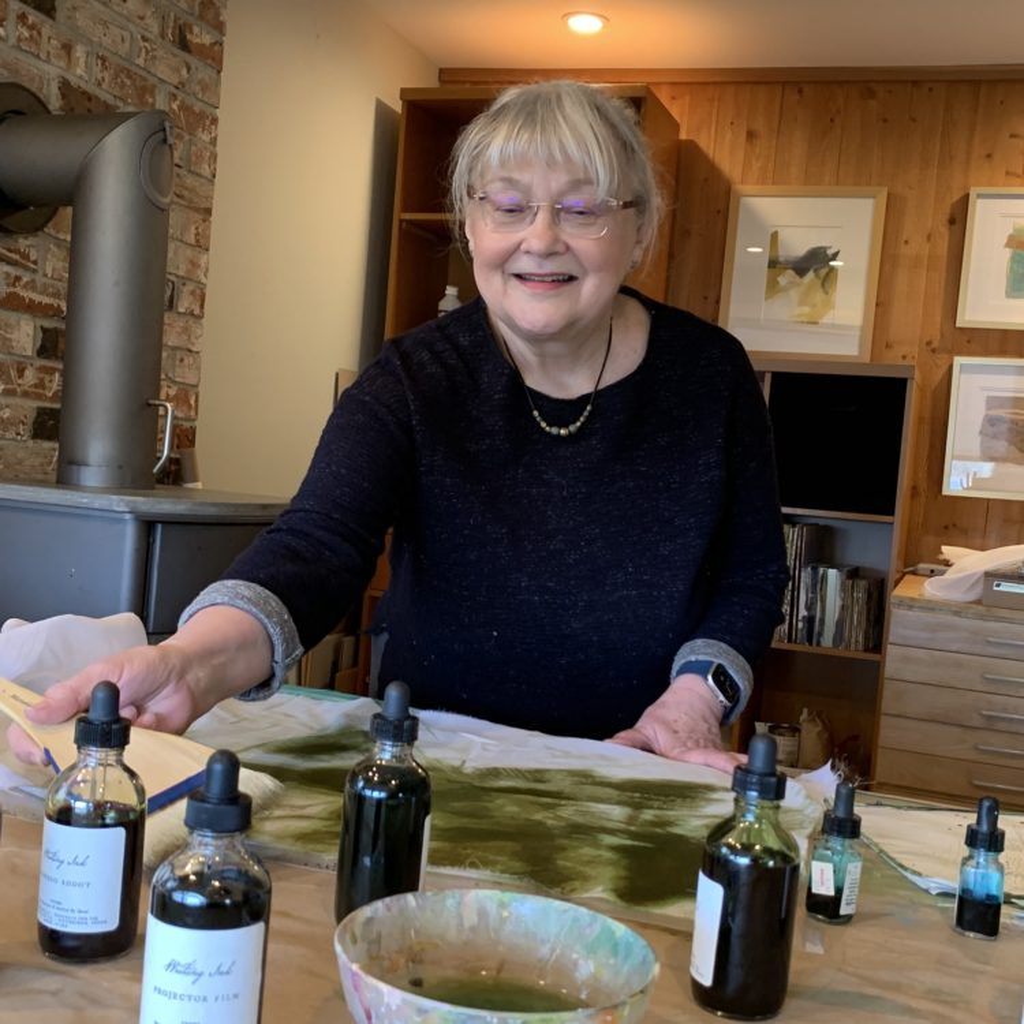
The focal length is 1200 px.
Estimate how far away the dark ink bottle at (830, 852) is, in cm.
88.6
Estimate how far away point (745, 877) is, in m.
0.707
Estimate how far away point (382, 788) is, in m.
0.778
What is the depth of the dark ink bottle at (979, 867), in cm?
88.0
